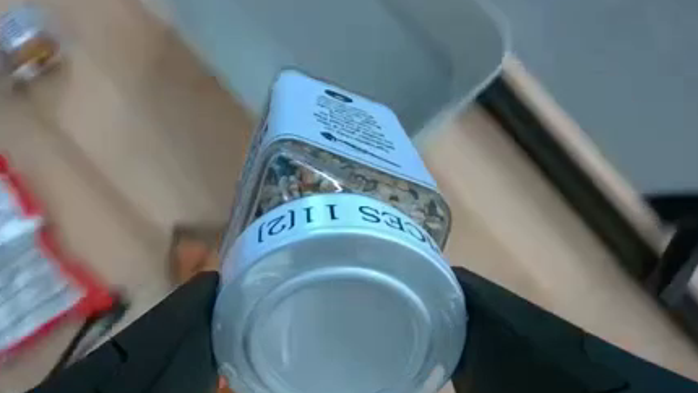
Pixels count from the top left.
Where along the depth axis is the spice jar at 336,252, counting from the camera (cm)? 8.5 cm.
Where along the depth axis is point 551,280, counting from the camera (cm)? 38.2 cm.
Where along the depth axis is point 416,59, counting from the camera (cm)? 37.5 cm.
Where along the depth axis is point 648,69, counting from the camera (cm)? 138.3 cm.
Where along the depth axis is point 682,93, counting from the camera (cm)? 139.0 cm.
